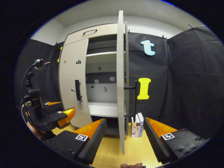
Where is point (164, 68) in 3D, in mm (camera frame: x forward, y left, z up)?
(729, -631, 221)

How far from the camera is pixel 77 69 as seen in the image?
42.7 centimetres

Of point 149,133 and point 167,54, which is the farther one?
point 167,54

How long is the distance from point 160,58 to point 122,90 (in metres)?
0.87

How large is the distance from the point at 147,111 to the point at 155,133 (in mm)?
893

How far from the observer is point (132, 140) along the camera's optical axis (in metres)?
0.41

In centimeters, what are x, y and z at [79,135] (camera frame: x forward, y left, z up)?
(6.7, 4.6, -7.3)

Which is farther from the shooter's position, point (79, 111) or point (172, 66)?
point (172, 66)

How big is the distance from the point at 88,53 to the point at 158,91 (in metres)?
0.92

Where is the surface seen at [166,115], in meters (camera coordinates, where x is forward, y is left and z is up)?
(0.696, -0.692, -0.466)

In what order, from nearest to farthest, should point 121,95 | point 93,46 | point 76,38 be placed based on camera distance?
point 121,95 < point 76,38 < point 93,46

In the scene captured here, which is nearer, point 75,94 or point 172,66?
point 75,94

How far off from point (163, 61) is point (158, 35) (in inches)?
18.71

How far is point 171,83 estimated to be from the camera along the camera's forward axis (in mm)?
678

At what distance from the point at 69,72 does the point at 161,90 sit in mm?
967

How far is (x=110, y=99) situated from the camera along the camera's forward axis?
71.4 cm

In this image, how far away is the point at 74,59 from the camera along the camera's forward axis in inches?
16.71

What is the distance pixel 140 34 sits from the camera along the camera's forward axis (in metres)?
0.72

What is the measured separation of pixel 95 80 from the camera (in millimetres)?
714

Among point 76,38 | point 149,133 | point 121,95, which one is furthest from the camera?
point 76,38

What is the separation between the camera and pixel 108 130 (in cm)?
51.8

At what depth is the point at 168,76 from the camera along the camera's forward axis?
72.9 centimetres

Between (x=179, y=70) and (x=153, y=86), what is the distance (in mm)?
382
